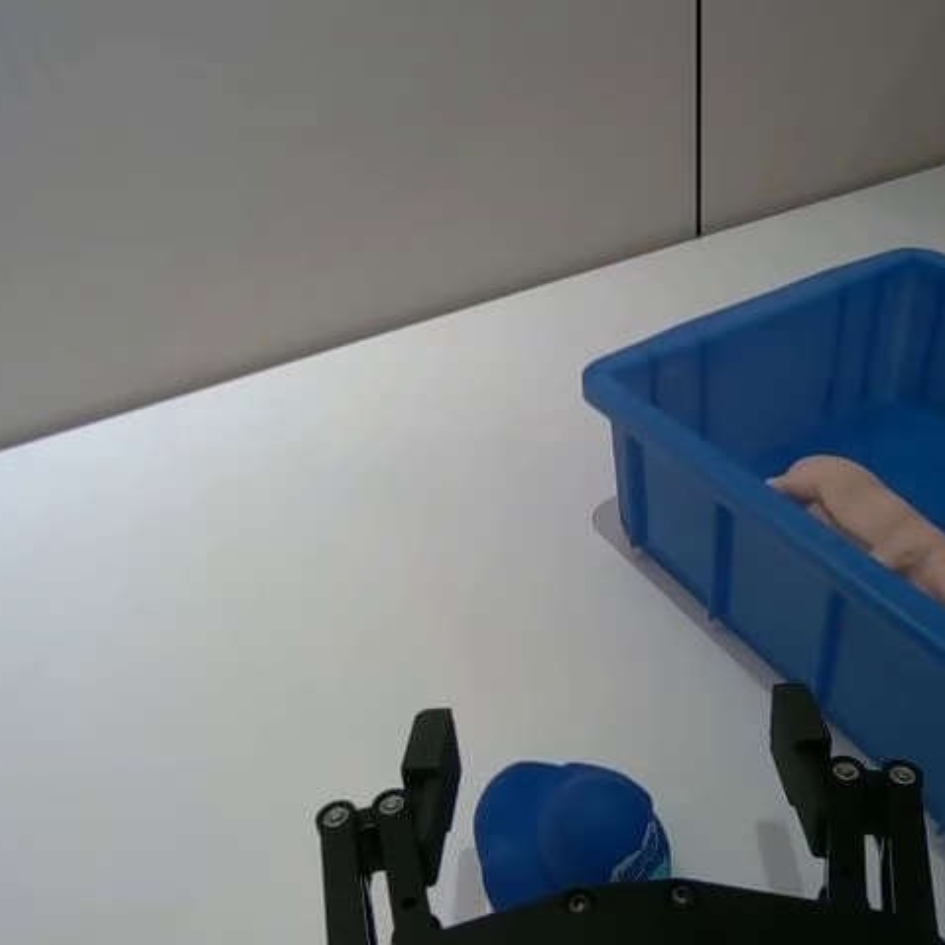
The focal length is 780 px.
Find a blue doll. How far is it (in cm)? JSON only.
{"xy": [567, 833], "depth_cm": 16.8}
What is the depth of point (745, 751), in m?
0.226
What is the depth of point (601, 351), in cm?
41.9
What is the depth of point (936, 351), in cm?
33.7
